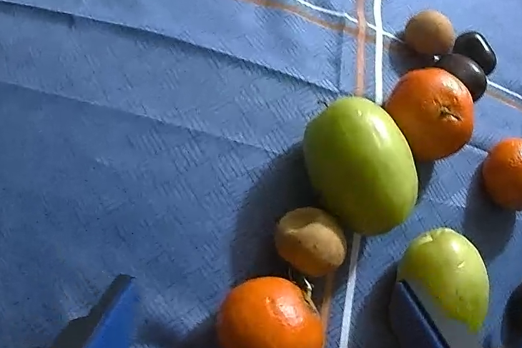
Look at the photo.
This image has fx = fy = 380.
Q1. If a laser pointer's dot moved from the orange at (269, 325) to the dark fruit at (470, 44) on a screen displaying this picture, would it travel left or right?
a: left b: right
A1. b

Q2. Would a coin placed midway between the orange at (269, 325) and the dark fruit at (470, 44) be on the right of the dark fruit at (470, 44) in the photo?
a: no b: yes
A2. a

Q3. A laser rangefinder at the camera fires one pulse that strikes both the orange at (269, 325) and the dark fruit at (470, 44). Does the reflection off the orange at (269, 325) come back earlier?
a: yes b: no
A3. a

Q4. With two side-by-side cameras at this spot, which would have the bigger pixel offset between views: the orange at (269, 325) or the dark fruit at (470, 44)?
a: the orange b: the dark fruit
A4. a

